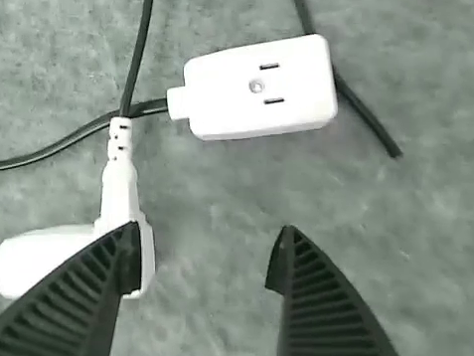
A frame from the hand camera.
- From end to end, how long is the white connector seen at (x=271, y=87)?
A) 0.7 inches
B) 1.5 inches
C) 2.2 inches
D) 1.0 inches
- C
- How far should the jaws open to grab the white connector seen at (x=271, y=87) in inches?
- 1.2 inches
